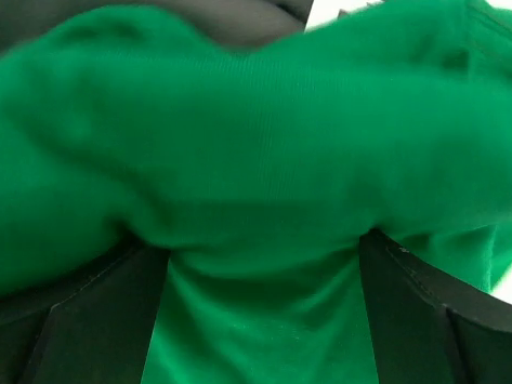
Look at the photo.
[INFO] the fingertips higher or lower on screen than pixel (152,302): higher
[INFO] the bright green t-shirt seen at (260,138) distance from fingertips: 2.2 inches
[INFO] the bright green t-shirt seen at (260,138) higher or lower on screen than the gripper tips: higher
